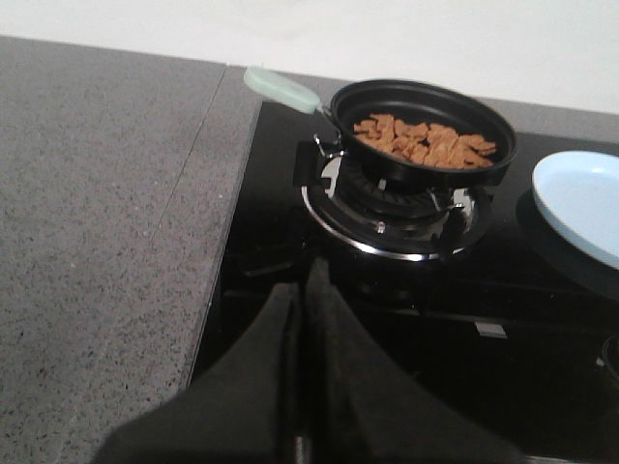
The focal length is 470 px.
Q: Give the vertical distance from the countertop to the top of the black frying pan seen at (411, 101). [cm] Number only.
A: 12.0
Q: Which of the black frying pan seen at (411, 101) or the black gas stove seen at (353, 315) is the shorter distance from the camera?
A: black gas stove
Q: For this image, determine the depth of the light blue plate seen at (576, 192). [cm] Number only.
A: 49.4
